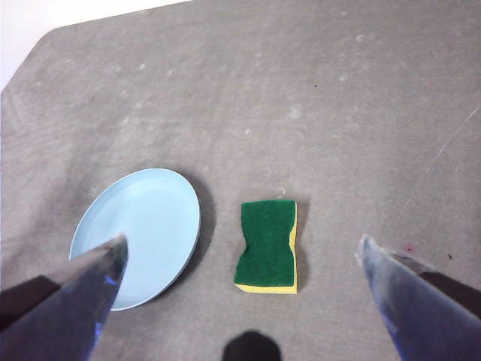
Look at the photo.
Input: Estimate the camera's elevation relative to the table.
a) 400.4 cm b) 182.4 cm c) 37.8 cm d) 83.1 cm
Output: c) 37.8 cm
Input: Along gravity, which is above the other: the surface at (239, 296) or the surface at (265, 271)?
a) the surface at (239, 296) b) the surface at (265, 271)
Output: b) the surface at (265, 271)
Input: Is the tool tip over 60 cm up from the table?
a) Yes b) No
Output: b) No
